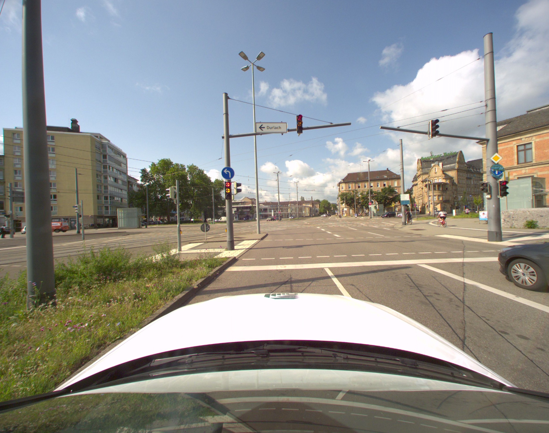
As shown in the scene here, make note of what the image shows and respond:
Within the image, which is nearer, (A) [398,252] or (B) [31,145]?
(B) [31,145]

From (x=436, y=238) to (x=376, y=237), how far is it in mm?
3445

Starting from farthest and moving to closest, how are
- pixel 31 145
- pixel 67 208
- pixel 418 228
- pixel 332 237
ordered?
1. pixel 67 208
2. pixel 418 228
3. pixel 332 237
4. pixel 31 145

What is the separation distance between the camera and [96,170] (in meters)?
52.1

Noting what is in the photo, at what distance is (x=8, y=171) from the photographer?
4537 centimetres

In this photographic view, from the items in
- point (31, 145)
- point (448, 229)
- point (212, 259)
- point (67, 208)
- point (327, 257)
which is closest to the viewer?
point (31, 145)

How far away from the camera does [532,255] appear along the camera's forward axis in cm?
399

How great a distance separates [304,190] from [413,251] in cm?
2540

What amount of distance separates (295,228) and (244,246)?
1432cm

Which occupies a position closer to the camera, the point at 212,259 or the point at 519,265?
the point at 519,265

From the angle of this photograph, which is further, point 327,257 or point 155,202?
point 155,202

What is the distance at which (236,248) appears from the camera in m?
10.0

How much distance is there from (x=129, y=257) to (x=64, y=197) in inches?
2442

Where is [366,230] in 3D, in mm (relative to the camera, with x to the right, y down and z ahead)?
(8590, 1436, 19897)

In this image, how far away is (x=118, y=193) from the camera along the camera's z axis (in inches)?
2355

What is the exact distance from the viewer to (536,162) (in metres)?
25.0

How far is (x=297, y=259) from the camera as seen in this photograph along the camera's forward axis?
7223 millimetres

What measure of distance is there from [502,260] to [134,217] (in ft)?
168

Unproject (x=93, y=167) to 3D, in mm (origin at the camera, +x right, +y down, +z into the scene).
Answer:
(-45649, -11555, 50834)

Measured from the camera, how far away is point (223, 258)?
22.6ft

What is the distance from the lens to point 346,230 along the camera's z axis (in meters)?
20.4

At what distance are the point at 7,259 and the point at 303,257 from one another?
1355 cm

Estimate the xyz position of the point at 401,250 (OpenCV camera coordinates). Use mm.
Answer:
(5191, 1478, 8690)
